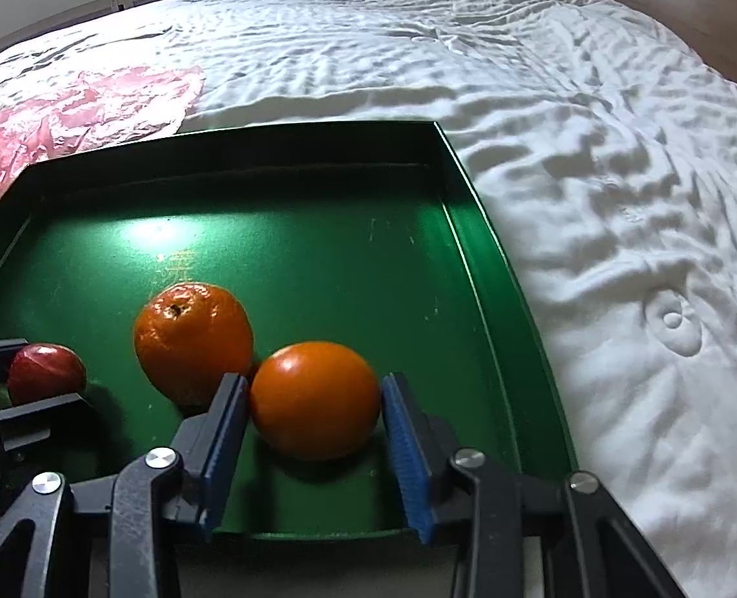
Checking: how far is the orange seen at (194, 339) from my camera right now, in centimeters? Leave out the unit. 12.1
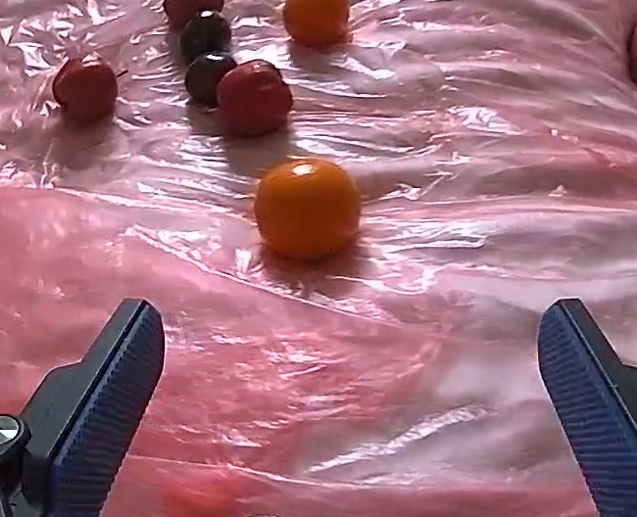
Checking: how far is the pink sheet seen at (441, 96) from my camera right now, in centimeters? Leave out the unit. 27.5
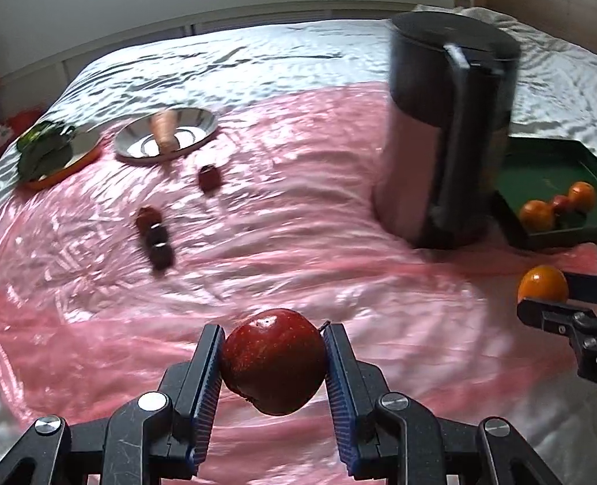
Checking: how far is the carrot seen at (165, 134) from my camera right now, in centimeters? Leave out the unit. 49.8
